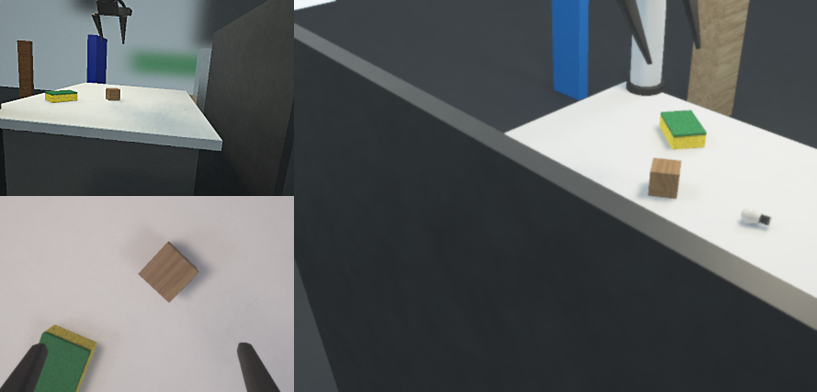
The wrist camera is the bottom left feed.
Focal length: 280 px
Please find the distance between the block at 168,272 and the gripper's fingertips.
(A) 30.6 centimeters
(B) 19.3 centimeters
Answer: B
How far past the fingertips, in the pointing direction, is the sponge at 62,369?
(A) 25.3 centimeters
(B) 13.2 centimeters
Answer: B
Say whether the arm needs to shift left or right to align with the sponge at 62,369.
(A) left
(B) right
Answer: A
